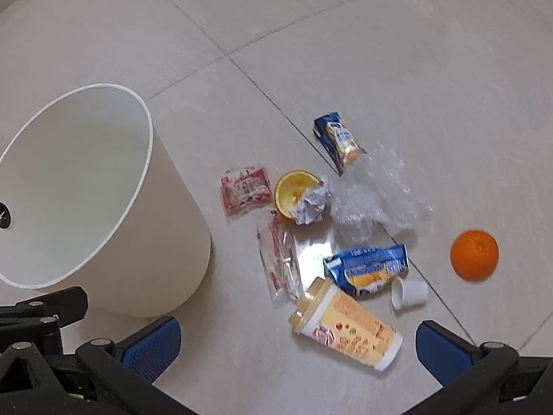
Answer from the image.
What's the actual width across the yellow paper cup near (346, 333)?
Looks like 6.7 cm.
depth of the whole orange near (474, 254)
Roughly 51.5 cm from the viewpoint.
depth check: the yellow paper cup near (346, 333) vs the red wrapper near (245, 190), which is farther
Looks like the red wrapper.
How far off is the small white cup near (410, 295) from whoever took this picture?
It's roughly 49.2 cm from the lens.
